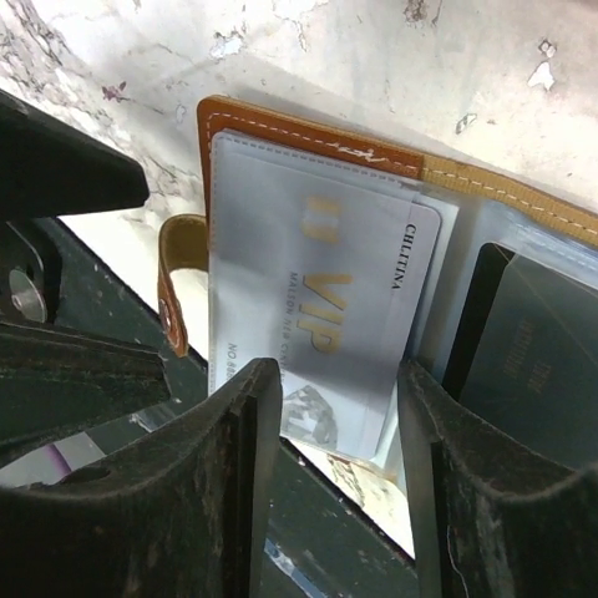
Suppose the robot picks up the dark grey credit card seen at 593,380, then the pale credit card seen at 322,239. Which way does its hand move between the picks, right or left?
Left.
To move the dark grey credit card seen at 593,380 toward the middle of the image, do I slide it right or left?
Left.
